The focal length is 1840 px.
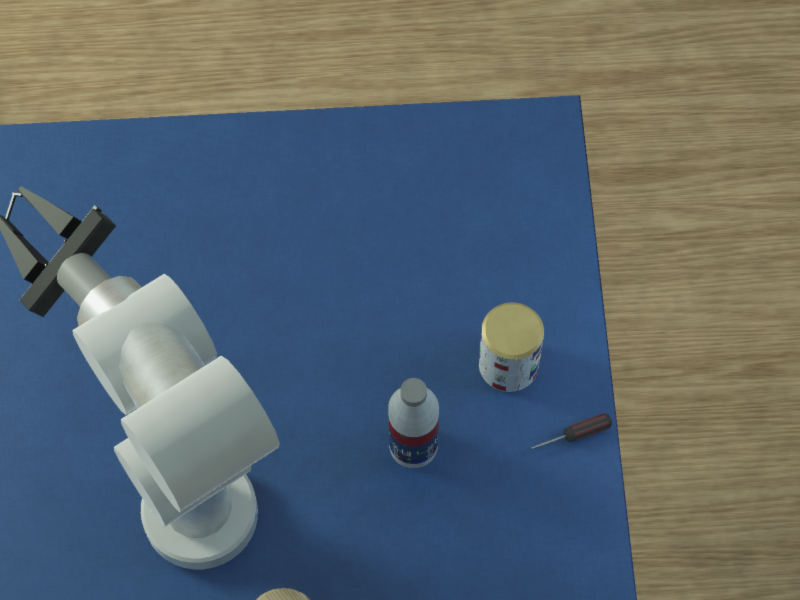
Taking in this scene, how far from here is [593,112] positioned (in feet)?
11.37

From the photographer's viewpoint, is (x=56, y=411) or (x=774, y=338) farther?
(x=774, y=338)

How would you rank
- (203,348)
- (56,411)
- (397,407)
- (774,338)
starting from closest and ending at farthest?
(203,348) < (397,407) < (56,411) < (774,338)

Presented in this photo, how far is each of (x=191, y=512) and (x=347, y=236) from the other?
18.22 inches

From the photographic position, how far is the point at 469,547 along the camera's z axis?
218.3 centimetres

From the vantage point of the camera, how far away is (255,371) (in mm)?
2280

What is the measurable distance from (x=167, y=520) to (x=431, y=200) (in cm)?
60.9

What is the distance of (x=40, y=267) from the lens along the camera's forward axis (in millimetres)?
2021

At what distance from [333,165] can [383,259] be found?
0.498 ft

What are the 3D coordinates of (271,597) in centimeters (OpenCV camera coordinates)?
(-14.4, 33.3, 206.1)

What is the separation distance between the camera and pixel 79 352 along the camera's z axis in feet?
7.52

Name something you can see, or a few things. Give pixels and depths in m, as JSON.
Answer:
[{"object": "screwdriver", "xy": [583, 429], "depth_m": 2.225}]

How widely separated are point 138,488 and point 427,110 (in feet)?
2.27

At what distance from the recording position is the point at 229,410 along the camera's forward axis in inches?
67.24

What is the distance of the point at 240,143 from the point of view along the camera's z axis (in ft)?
7.93

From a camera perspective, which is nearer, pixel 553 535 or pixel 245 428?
pixel 245 428

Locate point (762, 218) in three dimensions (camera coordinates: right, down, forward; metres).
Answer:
(0.663, -0.149, 3.370)

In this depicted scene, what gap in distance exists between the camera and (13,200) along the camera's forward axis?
2.08m
